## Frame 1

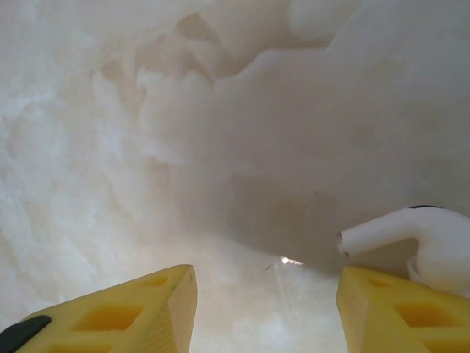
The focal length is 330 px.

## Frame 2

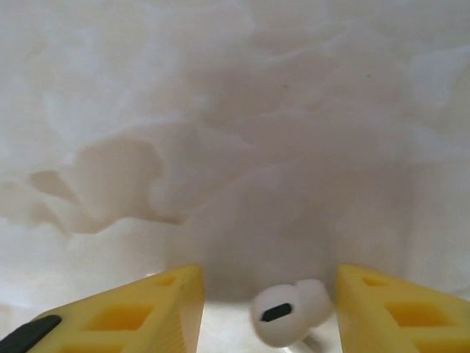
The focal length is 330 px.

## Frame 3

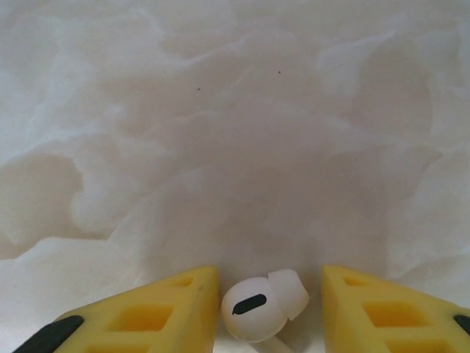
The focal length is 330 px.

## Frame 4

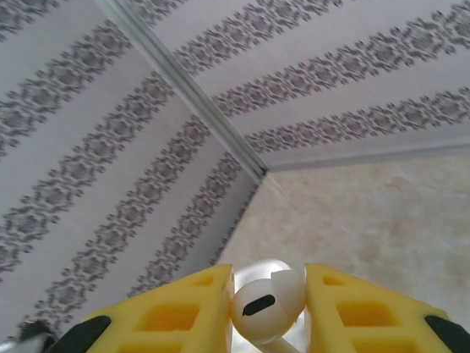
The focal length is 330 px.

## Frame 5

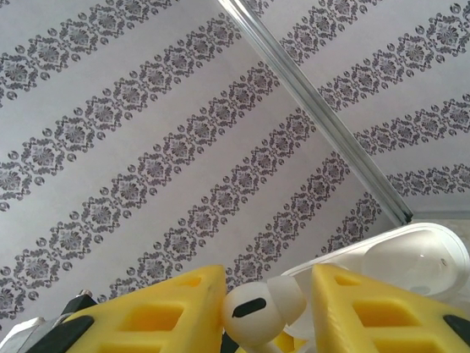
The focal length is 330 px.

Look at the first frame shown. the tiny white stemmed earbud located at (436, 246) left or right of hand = Right
